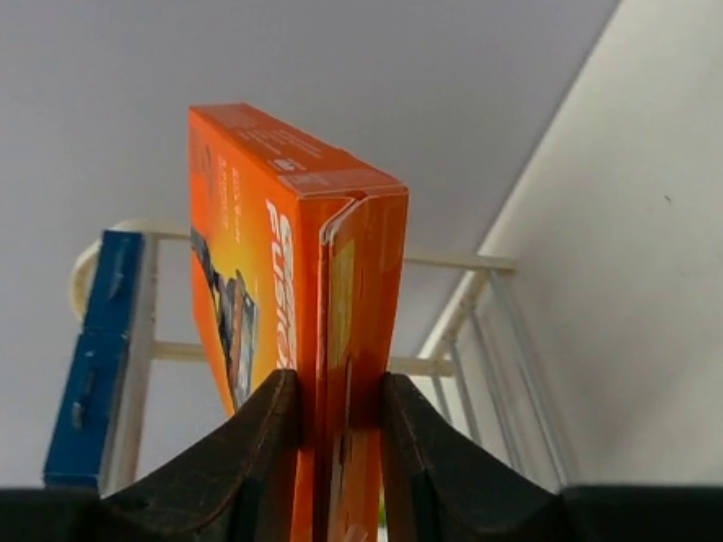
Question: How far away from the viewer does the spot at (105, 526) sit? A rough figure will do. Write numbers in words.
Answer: Three centimetres.

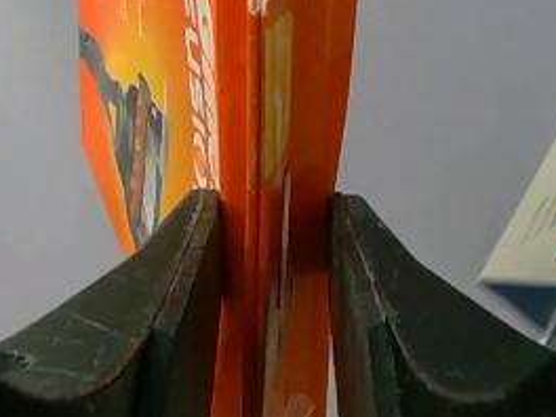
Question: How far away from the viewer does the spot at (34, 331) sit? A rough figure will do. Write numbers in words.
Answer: Nine centimetres.

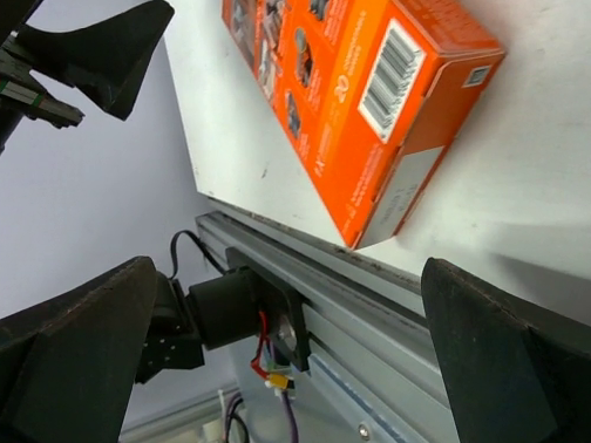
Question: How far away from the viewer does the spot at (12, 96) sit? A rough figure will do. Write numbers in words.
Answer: Twenty-three centimetres.

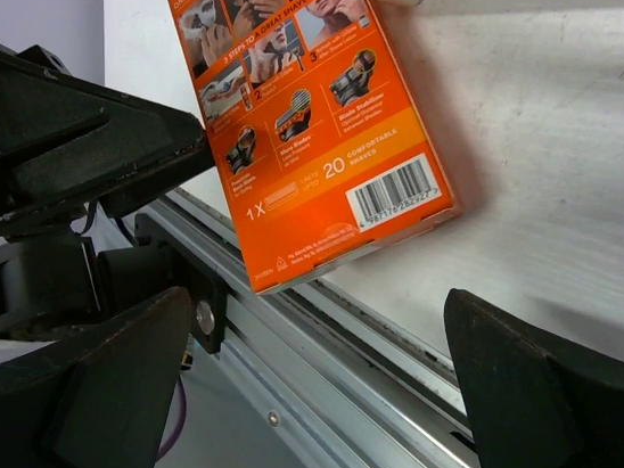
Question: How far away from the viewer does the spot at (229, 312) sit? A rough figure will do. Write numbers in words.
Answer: Thirty-six centimetres.

